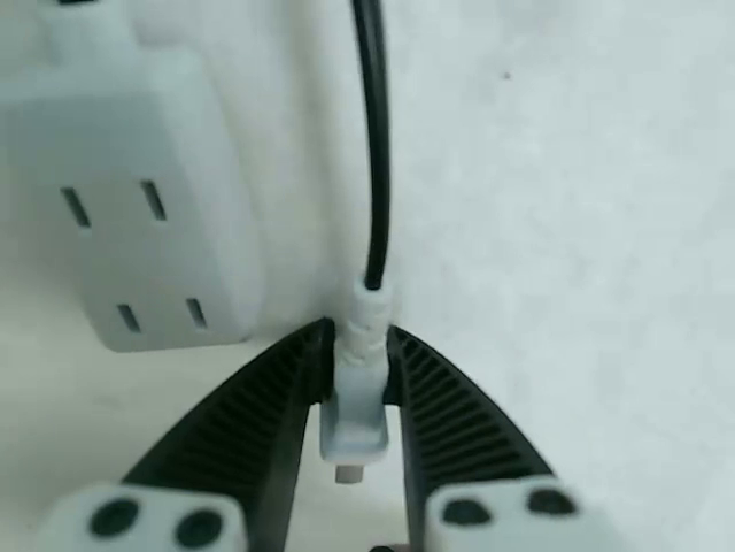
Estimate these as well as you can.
which of point (378,83) and point (255,243) does the camera see from farther away
Answer: Point (255,243).
Checking: how far is point (329,528) from my camera right now?
Answer: About 17.7 cm.
What's the camera depth reading for point (322,32)?
Answer: About 9.4 cm.
closest to cam between point (190,30) and point (33,275)?
Answer: Point (190,30).
